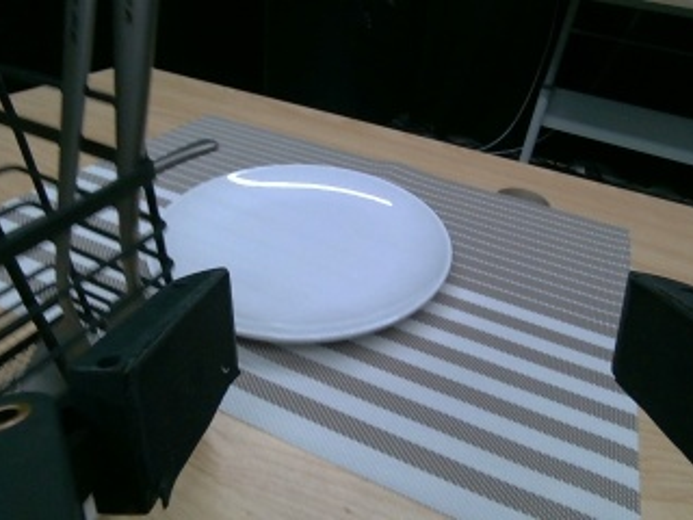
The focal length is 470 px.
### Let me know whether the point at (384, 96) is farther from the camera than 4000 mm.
No.

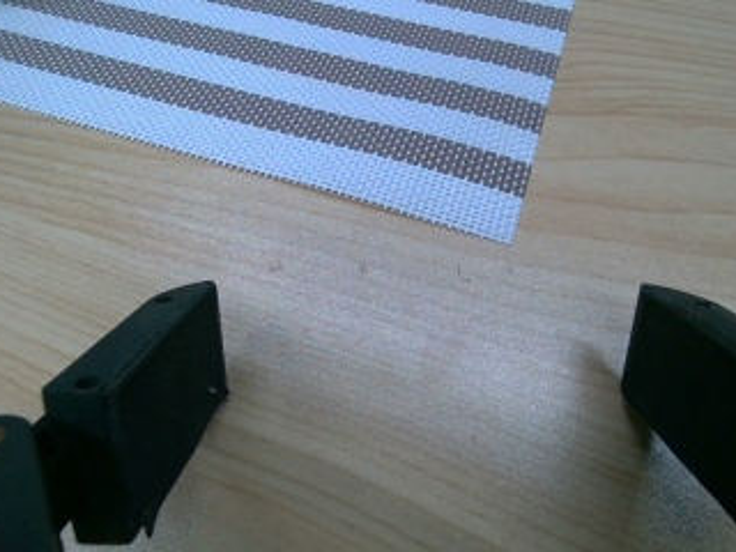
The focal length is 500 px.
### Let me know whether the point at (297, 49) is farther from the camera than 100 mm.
Yes.

